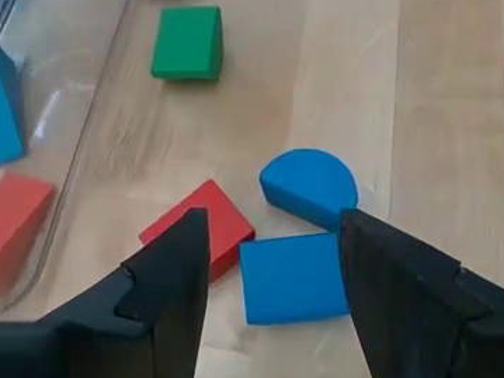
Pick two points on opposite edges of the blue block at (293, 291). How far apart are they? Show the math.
Real size: about 2.9 cm
Edge pixels: (288, 238), (297, 321)
Apparent size = sqrt((297 - 288)^2 + (321 - 238)^2) = 83 px
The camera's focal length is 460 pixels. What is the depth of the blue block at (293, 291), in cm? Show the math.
Depth = focal length * real size / apparent size = 460 * 2.9 / 83 = 16.1 cm
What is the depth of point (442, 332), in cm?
6.3
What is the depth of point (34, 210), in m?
0.21
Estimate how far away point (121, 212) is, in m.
0.21
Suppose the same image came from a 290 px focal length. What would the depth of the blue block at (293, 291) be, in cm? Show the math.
Depth = focal length * real size / apparent size = 290 * 2.9 / 83 = 10.1 cm
